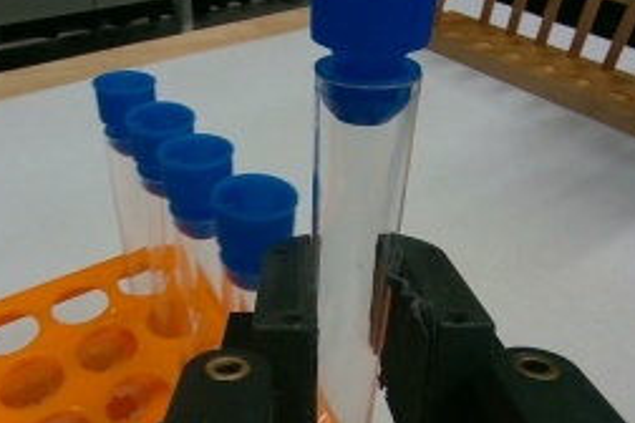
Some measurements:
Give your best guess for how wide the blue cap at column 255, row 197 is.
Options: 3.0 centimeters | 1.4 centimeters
1.4 centimeters
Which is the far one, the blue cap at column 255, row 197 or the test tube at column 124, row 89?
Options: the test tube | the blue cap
the test tube
